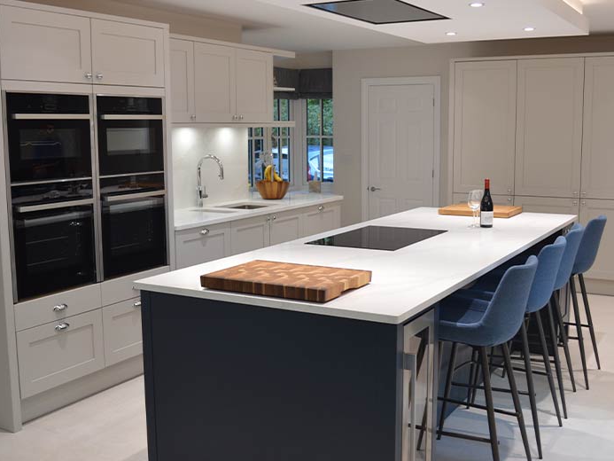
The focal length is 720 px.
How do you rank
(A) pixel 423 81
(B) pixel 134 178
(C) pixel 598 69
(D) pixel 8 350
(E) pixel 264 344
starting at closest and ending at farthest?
1. (E) pixel 264 344
2. (D) pixel 8 350
3. (B) pixel 134 178
4. (C) pixel 598 69
5. (A) pixel 423 81

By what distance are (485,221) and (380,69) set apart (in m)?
4.04

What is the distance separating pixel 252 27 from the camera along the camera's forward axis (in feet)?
21.2

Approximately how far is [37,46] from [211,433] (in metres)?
2.18

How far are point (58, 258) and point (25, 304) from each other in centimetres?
31

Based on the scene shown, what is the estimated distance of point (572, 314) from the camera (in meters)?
5.86

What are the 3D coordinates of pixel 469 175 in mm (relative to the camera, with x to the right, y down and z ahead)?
(1589, -543, 7047)

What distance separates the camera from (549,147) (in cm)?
666

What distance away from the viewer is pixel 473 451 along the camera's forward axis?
11.5 feet

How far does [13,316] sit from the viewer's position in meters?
3.75

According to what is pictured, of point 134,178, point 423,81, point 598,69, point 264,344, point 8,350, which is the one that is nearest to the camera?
point 264,344

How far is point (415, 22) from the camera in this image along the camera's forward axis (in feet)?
14.2

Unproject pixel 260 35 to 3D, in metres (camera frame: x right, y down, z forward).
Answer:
(-0.45, -1.87, 7.00)

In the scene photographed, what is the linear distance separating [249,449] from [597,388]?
8.03ft

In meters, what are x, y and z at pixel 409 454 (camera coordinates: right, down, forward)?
(0.38, 0.82, 2.66)

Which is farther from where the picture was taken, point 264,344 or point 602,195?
point 602,195

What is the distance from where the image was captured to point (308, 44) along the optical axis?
7.68 metres

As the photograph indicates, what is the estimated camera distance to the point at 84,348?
13.6 feet

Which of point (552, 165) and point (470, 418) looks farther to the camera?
point (552, 165)

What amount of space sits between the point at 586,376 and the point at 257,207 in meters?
2.95

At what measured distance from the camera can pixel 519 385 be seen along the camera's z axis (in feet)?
14.5

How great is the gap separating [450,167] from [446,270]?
164 inches
